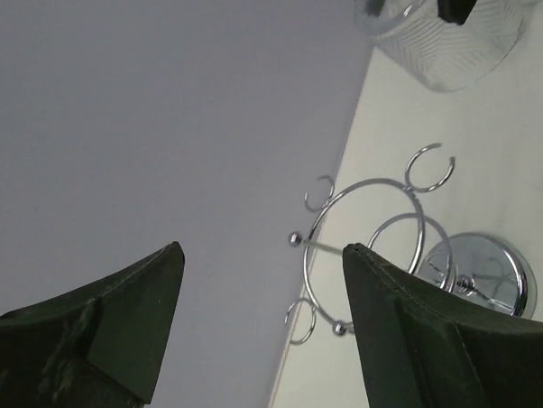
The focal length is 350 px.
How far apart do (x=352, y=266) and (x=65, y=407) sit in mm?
101

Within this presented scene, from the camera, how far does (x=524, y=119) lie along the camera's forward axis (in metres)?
0.48

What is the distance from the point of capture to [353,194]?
2.325 feet

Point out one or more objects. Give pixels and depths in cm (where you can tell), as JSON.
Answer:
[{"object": "rack", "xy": [492, 268], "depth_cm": 43.3}, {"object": "held glass", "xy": [442, 41]}]

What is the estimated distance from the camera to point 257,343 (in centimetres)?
69.8

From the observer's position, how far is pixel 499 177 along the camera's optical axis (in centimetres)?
48.0

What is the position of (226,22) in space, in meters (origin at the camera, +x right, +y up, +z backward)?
(-0.079, 0.323, -0.628)

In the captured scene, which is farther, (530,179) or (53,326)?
(530,179)

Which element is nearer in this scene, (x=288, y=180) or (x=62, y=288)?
(x=62, y=288)

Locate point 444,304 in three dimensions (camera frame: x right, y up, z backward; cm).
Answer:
(4.2, -2.4, -8.5)

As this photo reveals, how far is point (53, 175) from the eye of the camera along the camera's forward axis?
499 millimetres

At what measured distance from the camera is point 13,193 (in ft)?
1.56

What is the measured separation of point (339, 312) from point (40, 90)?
589 mm

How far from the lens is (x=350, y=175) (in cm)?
73.4

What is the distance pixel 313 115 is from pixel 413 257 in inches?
14.04

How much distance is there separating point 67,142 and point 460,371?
56.4 centimetres

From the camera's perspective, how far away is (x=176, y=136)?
1.943ft

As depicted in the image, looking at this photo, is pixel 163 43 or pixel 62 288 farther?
pixel 163 43
